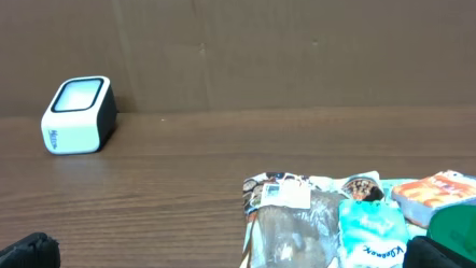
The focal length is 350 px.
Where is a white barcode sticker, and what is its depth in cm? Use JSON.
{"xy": [288, 194], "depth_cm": 35.0}
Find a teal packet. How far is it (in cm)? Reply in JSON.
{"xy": [374, 238], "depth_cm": 26.5}
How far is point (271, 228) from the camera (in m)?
0.315
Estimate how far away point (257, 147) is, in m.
0.510
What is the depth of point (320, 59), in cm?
58.8
